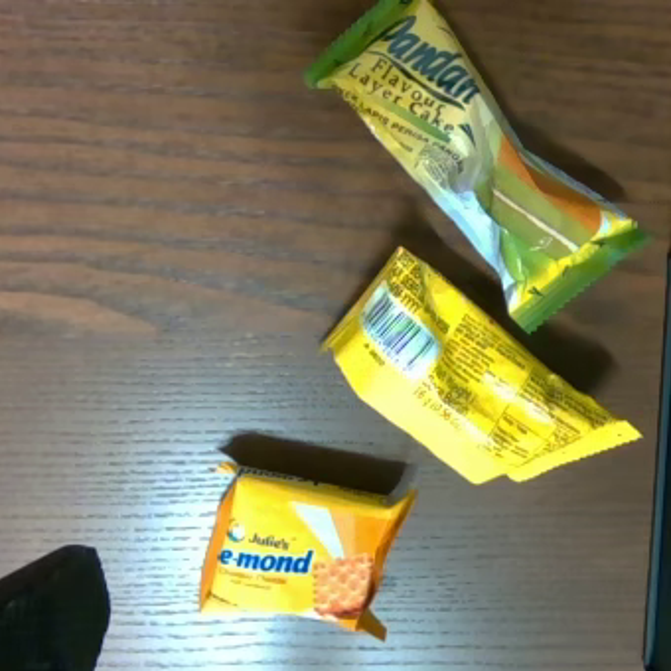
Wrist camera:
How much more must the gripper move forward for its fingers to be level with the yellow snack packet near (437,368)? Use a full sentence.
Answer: For the fingertips to be even with the yellow snack packet near (437,368), the arm must advance 124 millimetres.
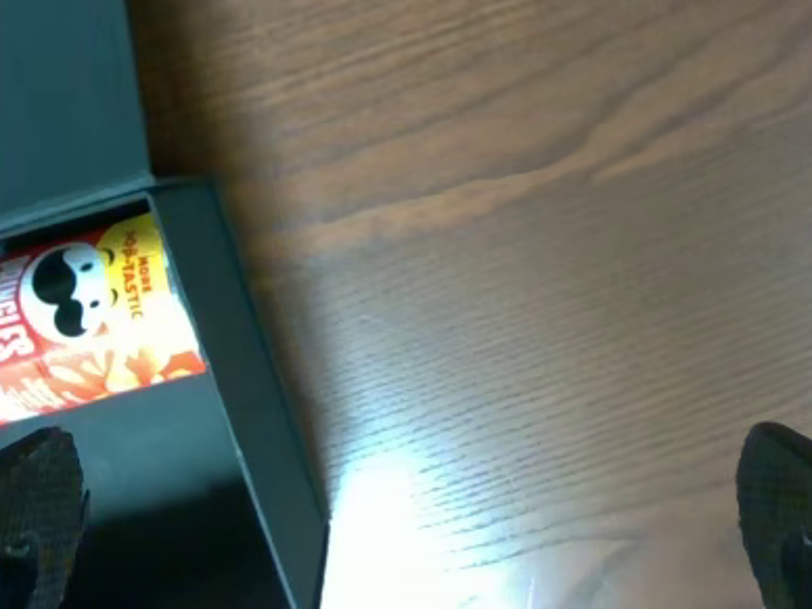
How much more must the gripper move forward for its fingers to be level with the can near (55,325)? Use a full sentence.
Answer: For the fingertips to be even with the can near (55,325), the arm must advance 134 millimetres.
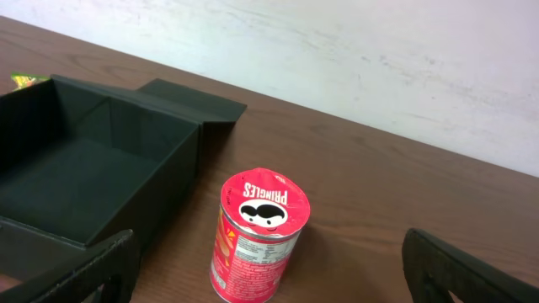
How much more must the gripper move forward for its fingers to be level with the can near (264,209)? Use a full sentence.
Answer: For the fingertips to be even with the can near (264,209), the arm must advance 82 millimetres.
